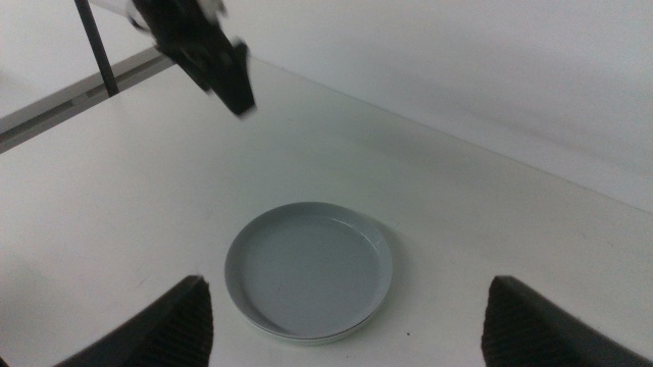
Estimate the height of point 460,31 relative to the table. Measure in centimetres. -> Its height is 16.3 cm.
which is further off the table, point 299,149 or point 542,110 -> Point 542,110 is higher.
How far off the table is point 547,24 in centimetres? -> It's 20.1 cm up.
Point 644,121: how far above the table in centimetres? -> It's 12.1 cm up.
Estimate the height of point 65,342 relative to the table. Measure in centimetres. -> It's 0.0 cm up.
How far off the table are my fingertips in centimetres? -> I'd estimate 32.9 cm.
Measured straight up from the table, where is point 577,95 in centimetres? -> It's 12.6 cm up.
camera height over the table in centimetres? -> It's 43.3 cm up.
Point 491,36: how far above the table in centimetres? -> It's 16.8 cm up.
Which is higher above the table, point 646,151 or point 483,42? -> Point 483,42 is higher.
